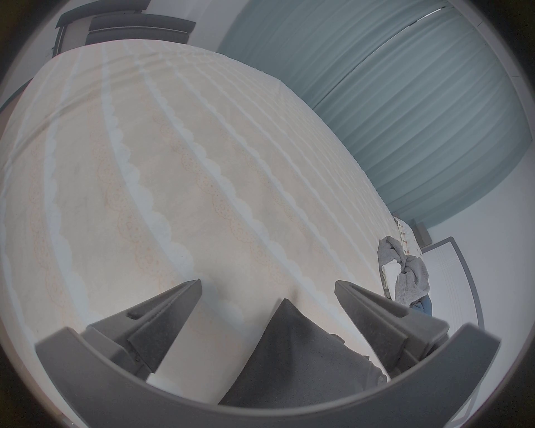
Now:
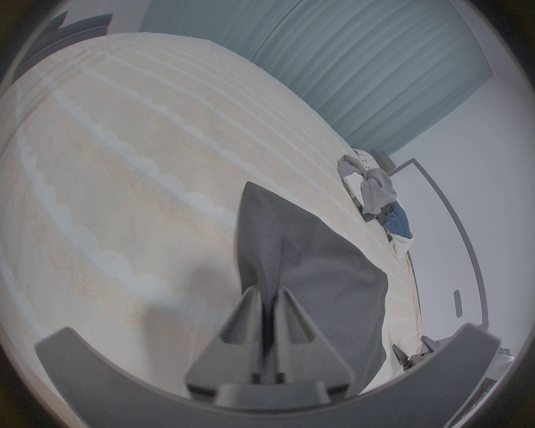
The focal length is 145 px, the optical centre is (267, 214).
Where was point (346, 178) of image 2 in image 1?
[384, 267]
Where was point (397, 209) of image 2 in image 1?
[424, 300]
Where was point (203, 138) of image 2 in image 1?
[253, 221]
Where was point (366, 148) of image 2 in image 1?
[406, 218]
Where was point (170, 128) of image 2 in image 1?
[219, 202]
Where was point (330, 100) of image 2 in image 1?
[381, 162]
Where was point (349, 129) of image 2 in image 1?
[393, 195]
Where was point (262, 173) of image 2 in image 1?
[305, 274]
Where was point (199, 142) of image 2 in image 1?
[248, 228]
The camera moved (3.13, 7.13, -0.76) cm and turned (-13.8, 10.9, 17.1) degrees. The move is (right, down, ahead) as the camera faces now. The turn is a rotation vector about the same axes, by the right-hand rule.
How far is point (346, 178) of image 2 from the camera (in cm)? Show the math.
Same point in image 1: (384, 267)
Lens distortion: too large to triangulate
Depth ≈ 36.5 cm
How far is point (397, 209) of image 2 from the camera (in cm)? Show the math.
Same point in image 1: (424, 300)
Lens distortion: too large to triangulate
Depth ≈ 47.2 cm
